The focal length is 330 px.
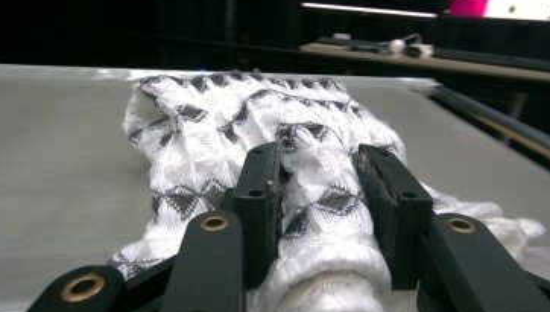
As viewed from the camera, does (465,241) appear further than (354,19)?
No

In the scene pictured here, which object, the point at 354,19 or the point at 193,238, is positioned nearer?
the point at 193,238

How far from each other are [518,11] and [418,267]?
154.1 centimetres

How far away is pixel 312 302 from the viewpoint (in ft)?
0.236

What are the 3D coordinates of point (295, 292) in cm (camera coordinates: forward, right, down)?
(7.5, 0.5, 3.1)

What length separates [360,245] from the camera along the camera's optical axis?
7.6 cm

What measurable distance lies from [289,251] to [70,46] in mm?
1582

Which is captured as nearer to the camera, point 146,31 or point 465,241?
point 465,241

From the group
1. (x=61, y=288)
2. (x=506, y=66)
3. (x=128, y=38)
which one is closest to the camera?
(x=61, y=288)

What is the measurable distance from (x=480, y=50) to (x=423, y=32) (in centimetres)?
25.8

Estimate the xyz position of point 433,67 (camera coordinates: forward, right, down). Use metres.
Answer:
(1.073, 0.529, -0.293)

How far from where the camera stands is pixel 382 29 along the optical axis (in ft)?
4.873

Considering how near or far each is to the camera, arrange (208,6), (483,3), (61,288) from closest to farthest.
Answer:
(61,288) < (483,3) < (208,6)

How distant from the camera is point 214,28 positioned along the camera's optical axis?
192.0 centimetres

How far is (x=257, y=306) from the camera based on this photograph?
0.253ft

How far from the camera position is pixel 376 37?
1.510 meters

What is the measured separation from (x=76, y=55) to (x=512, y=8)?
1718mm

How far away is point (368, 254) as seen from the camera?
7.4cm

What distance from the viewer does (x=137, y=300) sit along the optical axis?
2.51 inches

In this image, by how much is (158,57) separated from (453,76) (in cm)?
119.8

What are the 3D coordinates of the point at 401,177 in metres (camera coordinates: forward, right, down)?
(0.084, 0.033, 0.006)

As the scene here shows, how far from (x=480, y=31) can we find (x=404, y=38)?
305 millimetres

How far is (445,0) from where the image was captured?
1.298 metres
